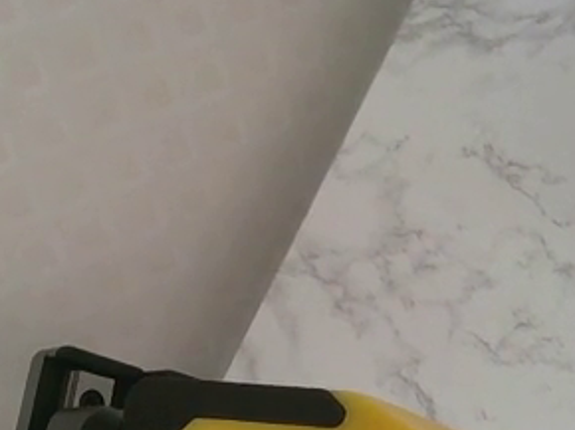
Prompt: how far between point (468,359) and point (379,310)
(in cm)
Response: 9.7 centimeters

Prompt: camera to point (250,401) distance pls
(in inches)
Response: 4.8 inches

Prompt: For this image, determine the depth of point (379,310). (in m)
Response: 0.597 meters

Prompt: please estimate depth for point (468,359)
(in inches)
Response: 20.3 inches

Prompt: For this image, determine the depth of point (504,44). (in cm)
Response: 60.8 centimeters

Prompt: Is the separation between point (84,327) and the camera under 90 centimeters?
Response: yes

